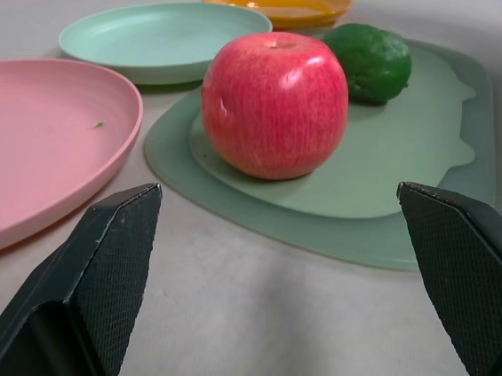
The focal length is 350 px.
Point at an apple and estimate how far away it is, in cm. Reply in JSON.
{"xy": [275, 87], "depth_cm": 15.4}
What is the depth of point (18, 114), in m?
0.239
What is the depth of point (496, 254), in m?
0.063
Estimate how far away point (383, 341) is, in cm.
12.8
